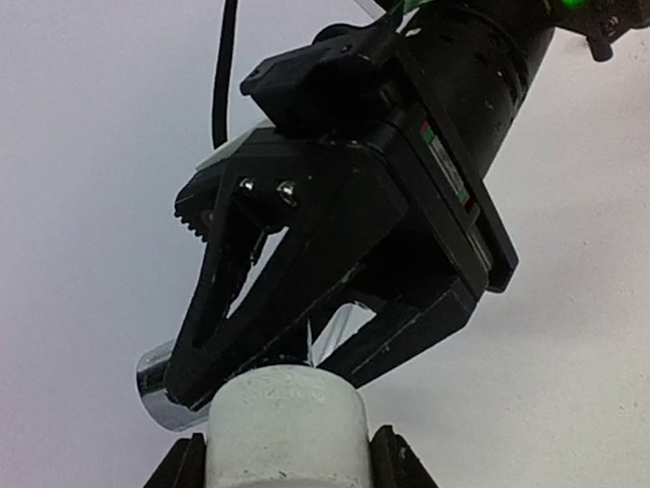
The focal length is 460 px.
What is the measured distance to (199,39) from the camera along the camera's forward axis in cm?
58.7

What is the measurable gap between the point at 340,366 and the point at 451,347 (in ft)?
1.276

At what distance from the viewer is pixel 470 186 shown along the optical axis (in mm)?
124

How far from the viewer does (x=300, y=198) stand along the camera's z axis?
0.109m

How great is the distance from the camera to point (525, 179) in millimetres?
522

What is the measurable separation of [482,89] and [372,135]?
55 millimetres

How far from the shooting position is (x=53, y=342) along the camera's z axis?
45.6 cm

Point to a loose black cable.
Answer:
(226, 42)

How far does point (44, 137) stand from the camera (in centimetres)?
45.7

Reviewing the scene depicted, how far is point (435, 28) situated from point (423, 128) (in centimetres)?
5.8

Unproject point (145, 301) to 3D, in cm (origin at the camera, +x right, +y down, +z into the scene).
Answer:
(-21.9, 7.3, 52.9)

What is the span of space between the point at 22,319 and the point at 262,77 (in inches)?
18.29

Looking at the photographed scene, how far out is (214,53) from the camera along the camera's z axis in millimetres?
600

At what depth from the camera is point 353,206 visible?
0.329ft

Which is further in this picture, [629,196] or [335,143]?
[629,196]

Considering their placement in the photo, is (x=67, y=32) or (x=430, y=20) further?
(x=67, y=32)

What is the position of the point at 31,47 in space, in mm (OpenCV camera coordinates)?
(-357, -238, 442)

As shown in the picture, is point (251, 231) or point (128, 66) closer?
point (251, 231)
